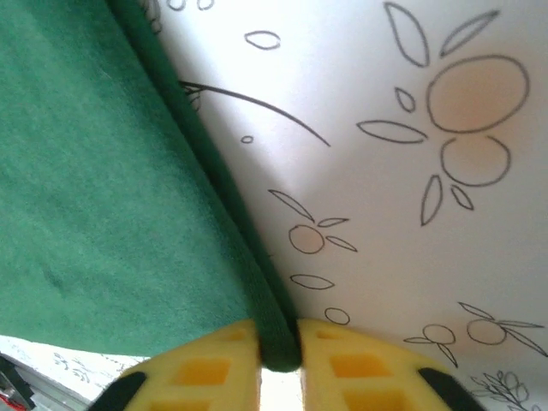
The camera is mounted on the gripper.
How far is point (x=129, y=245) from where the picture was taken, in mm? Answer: 97 mm
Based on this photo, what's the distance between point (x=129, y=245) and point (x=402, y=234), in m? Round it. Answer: 0.08 m
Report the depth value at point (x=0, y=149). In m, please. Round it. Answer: 0.10 m
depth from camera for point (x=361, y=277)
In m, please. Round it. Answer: 0.07 m
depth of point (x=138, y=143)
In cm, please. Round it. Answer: 7 cm
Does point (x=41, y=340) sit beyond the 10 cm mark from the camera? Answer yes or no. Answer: yes
